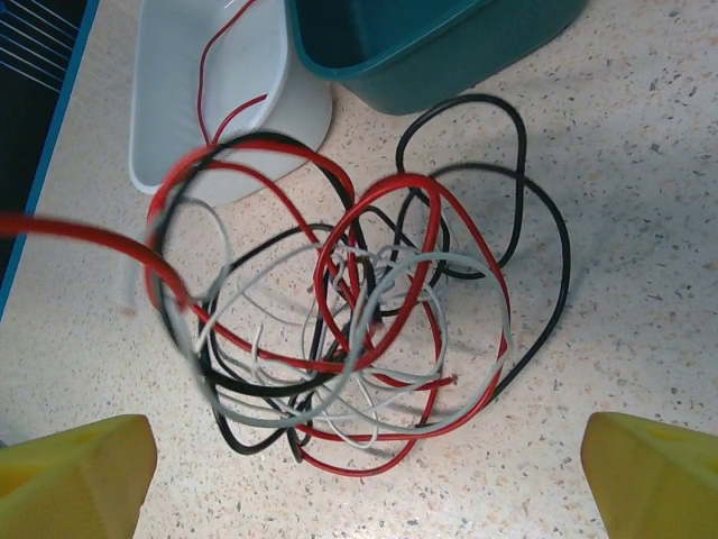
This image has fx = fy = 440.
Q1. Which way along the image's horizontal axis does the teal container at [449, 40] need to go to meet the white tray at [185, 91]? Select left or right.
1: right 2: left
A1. 2: left

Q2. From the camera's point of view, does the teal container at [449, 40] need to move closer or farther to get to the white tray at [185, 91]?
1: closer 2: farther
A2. 2: farther

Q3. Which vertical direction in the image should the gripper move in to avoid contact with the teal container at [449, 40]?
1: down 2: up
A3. 1: down

